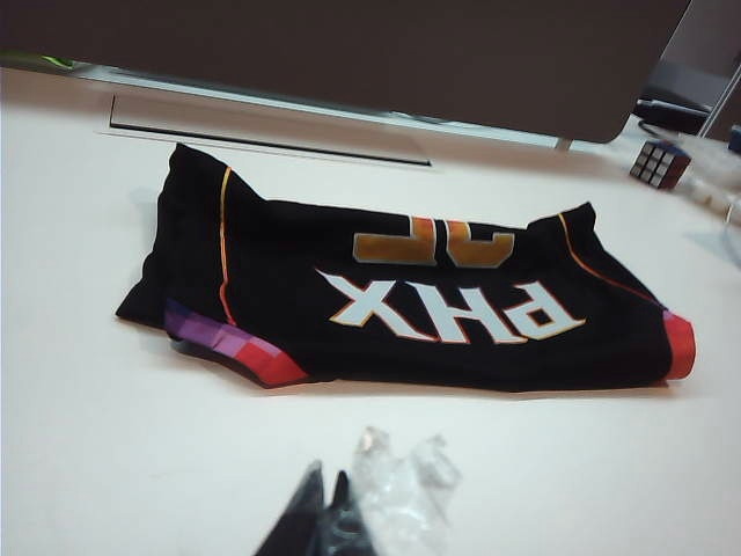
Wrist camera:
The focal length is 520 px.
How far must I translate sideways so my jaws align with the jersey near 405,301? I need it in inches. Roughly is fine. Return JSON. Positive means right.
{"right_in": 1}
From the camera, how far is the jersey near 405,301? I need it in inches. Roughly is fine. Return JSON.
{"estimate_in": 16}
